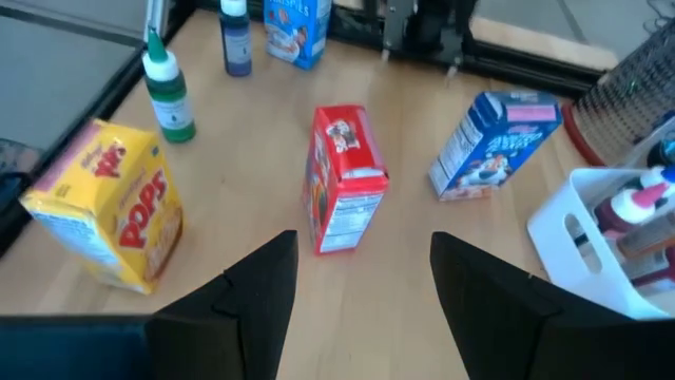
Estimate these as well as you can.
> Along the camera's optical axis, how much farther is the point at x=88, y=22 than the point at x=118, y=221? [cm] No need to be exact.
150 centimetres
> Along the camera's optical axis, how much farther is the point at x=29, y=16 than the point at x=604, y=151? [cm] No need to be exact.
121 centimetres
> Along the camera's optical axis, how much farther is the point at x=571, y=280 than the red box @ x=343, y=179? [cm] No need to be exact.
10 centimetres
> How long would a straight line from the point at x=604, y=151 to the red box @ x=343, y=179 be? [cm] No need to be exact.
42 centimetres
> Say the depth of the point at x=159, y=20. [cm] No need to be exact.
45 centimetres
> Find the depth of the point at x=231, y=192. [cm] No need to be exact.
35 centimetres
